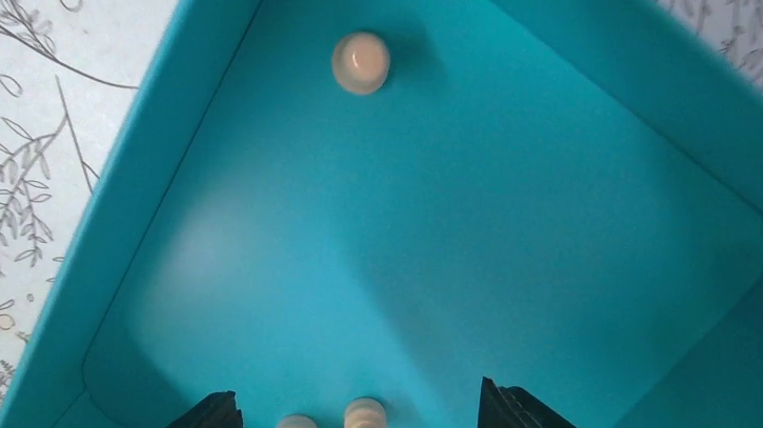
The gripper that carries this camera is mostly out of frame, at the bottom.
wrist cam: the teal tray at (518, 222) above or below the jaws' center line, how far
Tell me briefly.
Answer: Approximately 1.9 cm up.
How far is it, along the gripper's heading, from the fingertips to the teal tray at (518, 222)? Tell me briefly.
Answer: That'd be 6.4 cm.
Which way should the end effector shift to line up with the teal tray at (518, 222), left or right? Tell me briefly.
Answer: Right for the teal tray at (518, 222).
